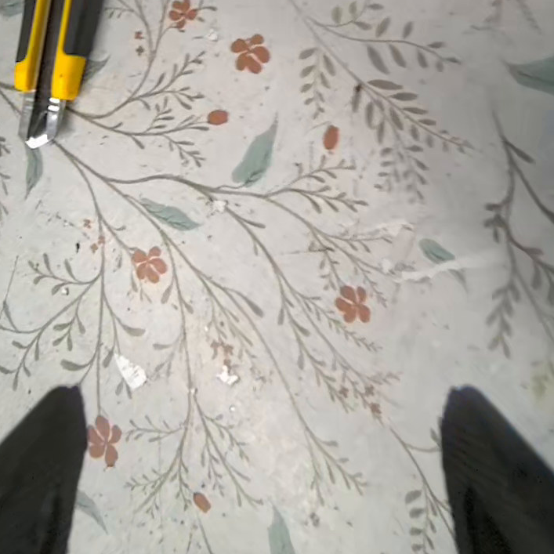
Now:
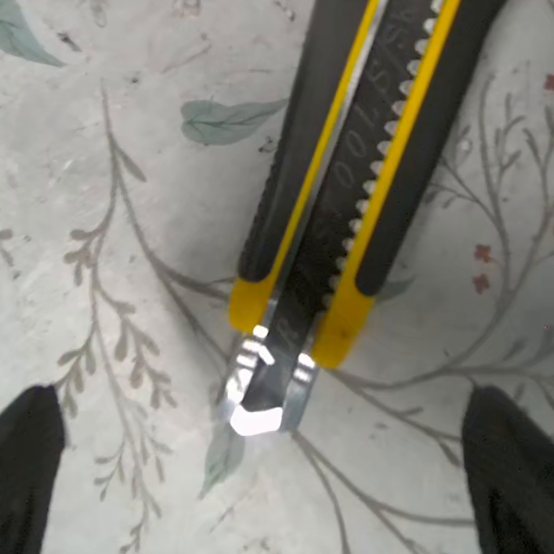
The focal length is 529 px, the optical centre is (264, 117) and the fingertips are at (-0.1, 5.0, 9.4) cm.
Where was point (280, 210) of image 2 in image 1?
[28, 25]
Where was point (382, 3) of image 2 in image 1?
out of view
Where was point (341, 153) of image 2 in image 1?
out of view
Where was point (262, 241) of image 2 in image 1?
[22, 42]
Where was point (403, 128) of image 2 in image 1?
out of view
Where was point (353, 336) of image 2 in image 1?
[70, 79]
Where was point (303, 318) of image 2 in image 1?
[46, 75]
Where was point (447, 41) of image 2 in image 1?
out of view
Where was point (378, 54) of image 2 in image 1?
out of view
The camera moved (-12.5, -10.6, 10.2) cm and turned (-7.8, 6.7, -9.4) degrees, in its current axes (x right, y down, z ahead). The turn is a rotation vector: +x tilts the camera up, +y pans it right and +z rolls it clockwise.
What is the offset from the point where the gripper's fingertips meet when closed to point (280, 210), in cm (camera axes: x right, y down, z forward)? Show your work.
Match in image 1: (28, 25)
Lens distortion: small
With the camera's turn undone = (28, 25) rotated by (7.8, -6.7, 9.4) degrees = (-35, -107)
Parallax in y = -107 - 210 = -317 px
Pixels from centre = -107 - 117 = -224 px
Depth = (focal length · move down - pixels from centre · move ahead) / parallax = (529 · (-10.6) - (-224) · 10.2) / (-317) = (-5607.4 - (-2284.8)) / (-317) = -3322.6 / (-317) = 10.5 cm
Right of the camera = (x - centre x) · depth / focal length = (280 - 264) · 10.5 / 529 = 0.3 cm
Down from the camera = (y - centre y) · depth / focal length = (210 - 117) · 10.5 / 529 = 1.8 cm
Offset = (right, down, depth) - fingertips = (0.3, 1.8, 10.5) - (-0.1, 5.0, 9.4) = (0.4, -3.2, 1.1) cm
Between the fingers? no
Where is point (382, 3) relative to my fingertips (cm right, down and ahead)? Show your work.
Match in image 1: out of view, so can't triangulate
Depth by eye ≈ 10.7 cm
Right of the camera = (x - centre x) · depth / focal length = (382 - 264) · 10.7 / 529 = 2.4 cm
Down from the camera = (y - centre y) · depth / focal length = (3 - 117) · 10.7 / 529 = -2.3 cm
Offset = (right, down, depth) - fingertips = (2.4, -2.3, 10.7) - (-0.1, 5.0, 9.4) = (2.5, -7.3, 1.3) cm
Between the fingers? no
